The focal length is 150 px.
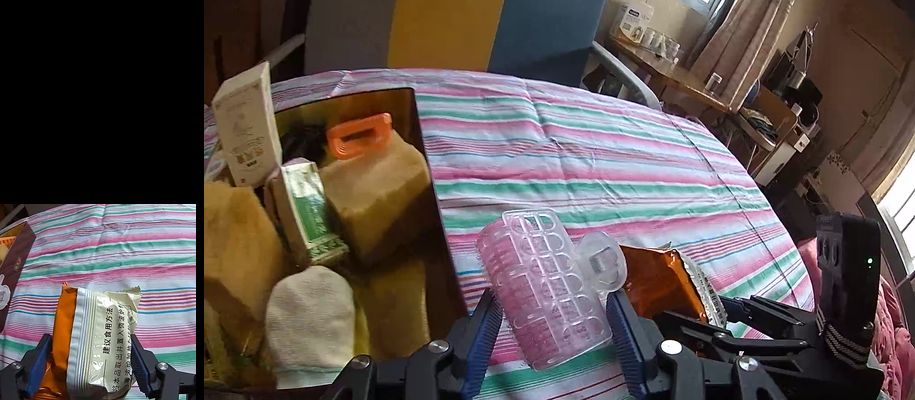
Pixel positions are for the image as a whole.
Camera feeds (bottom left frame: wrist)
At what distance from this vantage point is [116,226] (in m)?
0.264

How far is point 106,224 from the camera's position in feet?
0.909

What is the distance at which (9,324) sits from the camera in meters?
0.193

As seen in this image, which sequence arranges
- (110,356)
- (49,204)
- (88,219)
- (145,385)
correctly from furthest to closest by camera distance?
(49,204) → (88,219) → (110,356) → (145,385)

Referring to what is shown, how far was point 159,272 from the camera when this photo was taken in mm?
181

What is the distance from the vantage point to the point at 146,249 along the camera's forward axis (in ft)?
0.695

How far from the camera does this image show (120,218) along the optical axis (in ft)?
0.915

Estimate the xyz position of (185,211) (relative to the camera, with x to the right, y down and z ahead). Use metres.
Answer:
(0.206, -0.204, 0.247)

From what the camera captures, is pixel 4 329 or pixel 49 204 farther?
pixel 49 204

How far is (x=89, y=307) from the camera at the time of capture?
105 millimetres

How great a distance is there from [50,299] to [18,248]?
0.492ft

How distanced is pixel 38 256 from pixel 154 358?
0.922ft

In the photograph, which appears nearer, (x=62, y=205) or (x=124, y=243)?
(x=124, y=243)

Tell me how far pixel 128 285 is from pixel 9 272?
20.2 cm

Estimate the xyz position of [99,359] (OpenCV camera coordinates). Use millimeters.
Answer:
(1, 36, 89)

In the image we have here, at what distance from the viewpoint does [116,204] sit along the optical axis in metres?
0.320

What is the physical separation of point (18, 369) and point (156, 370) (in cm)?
7.8

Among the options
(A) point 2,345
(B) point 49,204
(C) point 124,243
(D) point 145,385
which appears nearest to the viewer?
(D) point 145,385

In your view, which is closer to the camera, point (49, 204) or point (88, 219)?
point (88, 219)

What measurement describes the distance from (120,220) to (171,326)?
241 millimetres

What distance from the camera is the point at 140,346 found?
0.314 ft

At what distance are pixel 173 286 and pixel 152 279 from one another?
1.13 inches

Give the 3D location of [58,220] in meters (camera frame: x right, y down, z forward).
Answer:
(-0.106, -0.227, 0.354)
